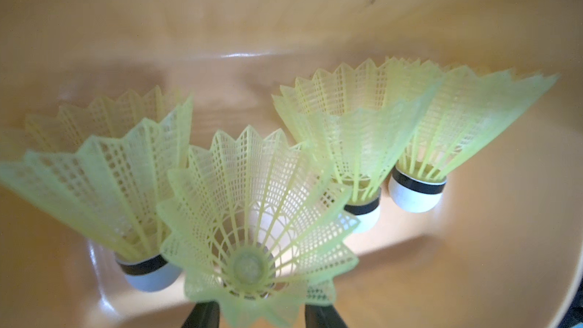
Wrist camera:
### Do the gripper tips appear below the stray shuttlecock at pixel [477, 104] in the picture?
yes

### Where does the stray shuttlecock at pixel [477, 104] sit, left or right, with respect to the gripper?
right

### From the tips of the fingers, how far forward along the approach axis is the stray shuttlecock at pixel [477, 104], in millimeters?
48

